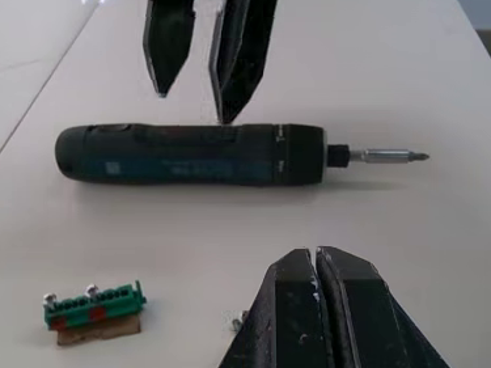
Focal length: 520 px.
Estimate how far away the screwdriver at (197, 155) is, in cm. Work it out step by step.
Real size ≈ 24.3 cm
Opposite edges: (56, 155), (427, 155)
Size in pixels = 427 - 56 = 371 px
Depth = focal length × real size / size in pixels = 520 × 24.3 / 371 = 34.1 cm
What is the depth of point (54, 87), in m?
0.453
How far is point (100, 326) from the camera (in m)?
0.256
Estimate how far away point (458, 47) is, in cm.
46.9
